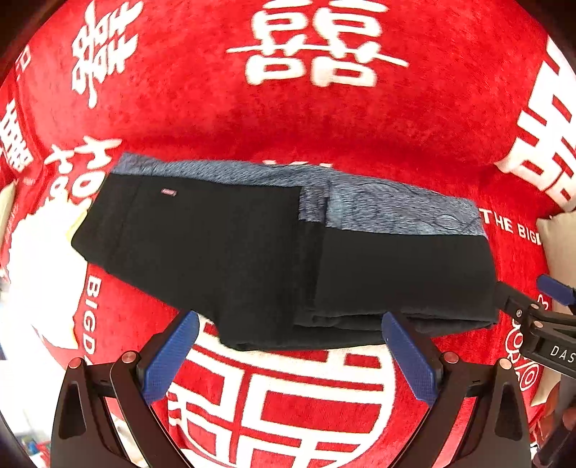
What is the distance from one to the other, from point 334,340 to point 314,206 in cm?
13.7

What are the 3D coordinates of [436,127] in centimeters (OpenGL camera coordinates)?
(17.9, 14.4, -19.9)

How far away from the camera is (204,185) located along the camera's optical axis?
27.5 cm

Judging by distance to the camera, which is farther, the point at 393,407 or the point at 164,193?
the point at 164,193

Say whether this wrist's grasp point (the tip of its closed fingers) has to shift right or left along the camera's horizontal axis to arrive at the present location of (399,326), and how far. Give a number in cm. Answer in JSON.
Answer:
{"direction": "right", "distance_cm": 5.0}

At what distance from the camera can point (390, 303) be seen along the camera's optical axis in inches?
6.92

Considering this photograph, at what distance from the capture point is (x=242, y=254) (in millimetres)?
238

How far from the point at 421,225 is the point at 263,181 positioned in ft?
0.632

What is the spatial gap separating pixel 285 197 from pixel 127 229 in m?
0.226

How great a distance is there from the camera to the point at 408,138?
23.4cm

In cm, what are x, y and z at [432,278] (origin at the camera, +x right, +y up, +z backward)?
(13.8, -3.2, -18.3)

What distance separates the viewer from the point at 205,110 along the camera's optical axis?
24.9 cm

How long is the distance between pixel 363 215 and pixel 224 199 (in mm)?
167

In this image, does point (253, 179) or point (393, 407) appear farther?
point (253, 179)

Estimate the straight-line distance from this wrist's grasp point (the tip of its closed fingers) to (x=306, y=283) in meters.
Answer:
0.078

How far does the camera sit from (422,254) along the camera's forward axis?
19.5cm

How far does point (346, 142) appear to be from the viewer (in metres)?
0.277

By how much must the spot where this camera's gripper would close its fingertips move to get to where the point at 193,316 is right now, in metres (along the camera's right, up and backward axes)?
(-0.049, -0.001, 0.029)

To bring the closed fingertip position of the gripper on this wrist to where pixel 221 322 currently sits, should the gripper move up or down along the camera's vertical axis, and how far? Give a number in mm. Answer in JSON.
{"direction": "down", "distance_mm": 44}

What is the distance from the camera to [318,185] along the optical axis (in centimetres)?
25.3

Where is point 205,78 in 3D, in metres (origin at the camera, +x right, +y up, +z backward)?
(-0.107, 0.211, -0.207)

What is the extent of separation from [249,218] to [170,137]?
21.8cm

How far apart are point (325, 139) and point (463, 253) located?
23.0 centimetres

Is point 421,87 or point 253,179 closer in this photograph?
point 421,87

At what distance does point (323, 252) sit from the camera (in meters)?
0.205
